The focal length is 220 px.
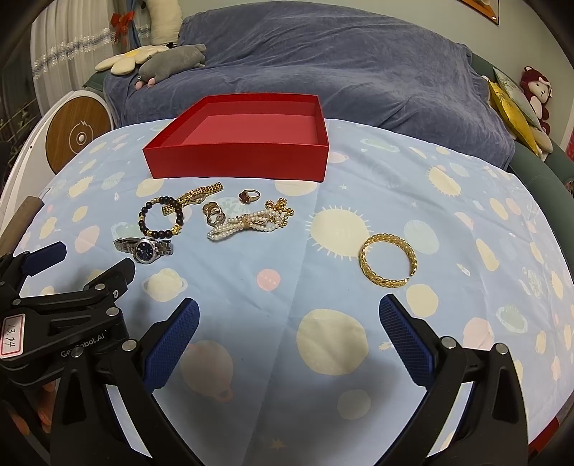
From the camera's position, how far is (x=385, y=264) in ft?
0.614

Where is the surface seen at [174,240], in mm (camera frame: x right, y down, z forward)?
(-113, 7, 200)

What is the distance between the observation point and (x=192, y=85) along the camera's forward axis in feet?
2.508

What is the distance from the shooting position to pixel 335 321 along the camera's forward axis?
153 millimetres

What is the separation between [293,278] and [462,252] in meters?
0.197

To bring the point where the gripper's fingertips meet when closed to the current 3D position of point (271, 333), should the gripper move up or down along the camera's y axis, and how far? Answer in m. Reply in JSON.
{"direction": "down", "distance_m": 0.036}

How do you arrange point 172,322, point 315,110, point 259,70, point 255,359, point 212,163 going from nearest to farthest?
point 172,322
point 255,359
point 212,163
point 315,110
point 259,70

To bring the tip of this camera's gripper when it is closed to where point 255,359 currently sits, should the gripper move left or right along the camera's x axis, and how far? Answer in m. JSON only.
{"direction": "left", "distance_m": 0.023}

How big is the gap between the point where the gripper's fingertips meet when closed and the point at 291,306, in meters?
0.038

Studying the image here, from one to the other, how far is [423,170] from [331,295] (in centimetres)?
26.7

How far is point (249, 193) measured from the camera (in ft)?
0.806

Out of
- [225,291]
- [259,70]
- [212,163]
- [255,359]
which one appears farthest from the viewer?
[259,70]

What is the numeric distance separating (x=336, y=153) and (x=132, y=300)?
0.316 m

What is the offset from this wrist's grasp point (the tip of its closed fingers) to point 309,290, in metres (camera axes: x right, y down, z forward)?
(0.016, 0.009, 0.042)

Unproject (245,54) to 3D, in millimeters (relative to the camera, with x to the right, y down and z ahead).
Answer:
(-242, -1031, 952)

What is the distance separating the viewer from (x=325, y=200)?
0.241 metres

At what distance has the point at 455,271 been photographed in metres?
0.180

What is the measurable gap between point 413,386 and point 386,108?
2.936 ft

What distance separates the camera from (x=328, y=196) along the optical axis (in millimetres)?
245

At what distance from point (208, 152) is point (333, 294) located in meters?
0.205

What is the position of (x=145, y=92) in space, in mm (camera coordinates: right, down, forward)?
(-732, -724, 789)

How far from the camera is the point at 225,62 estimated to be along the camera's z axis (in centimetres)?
97.4

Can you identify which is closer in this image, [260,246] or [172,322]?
[172,322]

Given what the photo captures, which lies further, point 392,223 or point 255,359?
point 392,223

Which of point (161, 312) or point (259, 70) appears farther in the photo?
point (259, 70)

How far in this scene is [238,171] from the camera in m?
0.257

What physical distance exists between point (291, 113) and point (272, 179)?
0.232 metres
